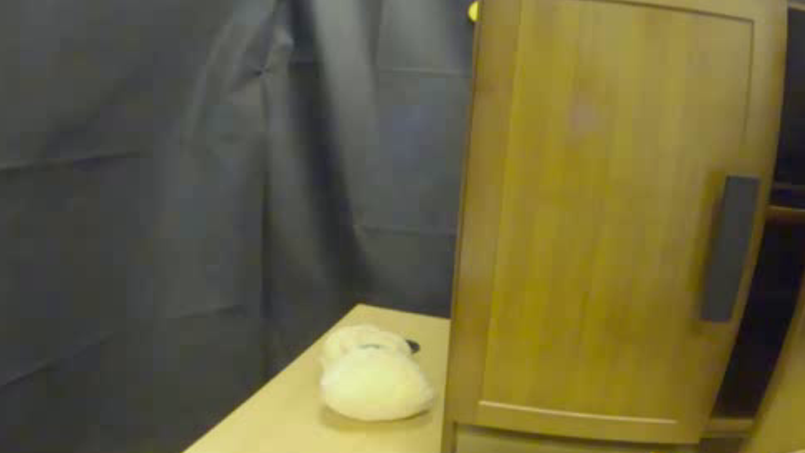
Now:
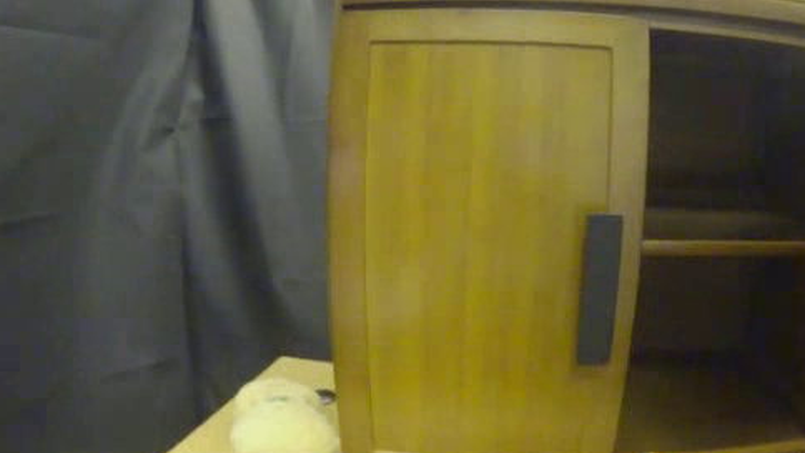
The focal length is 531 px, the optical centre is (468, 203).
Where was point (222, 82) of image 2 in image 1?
[312, 28]
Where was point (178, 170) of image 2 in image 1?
[264, 113]
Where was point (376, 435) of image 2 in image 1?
[484, 385]
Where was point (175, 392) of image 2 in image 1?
[247, 337]
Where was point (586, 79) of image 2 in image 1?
[728, 47]
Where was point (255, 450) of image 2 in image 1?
[345, 398]
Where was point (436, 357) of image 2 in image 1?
[559, 307]
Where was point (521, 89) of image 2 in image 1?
[667, 52]
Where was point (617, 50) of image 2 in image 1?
[758, 24]
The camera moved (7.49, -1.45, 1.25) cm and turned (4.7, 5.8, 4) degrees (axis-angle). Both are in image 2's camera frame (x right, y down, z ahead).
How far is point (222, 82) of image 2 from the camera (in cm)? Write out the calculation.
Same point in image 1: (312, 28)
Lens distortion: too large to triangulate
Depth ~ 116.2 cm
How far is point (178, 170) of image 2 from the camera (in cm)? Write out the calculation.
Same point in image 1: (264, 113)
Lens distortion: too large to triangulate
Depth ~ 111.3 cm
